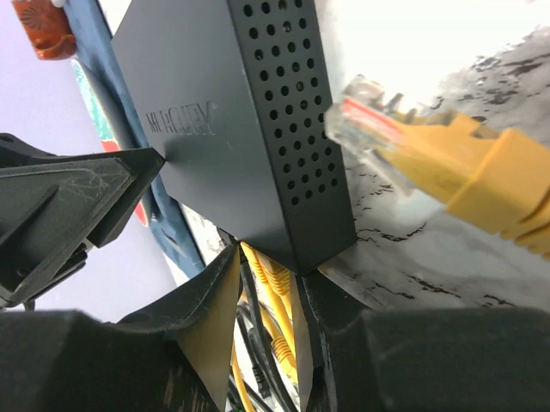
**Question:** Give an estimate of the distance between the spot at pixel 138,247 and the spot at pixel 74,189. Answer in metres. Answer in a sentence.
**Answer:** That's roughly 0.573 m.

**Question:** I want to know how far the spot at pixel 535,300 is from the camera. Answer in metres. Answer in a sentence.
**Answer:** It's roughly 0.070 m from the lens.

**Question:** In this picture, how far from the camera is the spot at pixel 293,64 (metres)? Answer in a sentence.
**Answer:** I'd estimate 0.089 m.

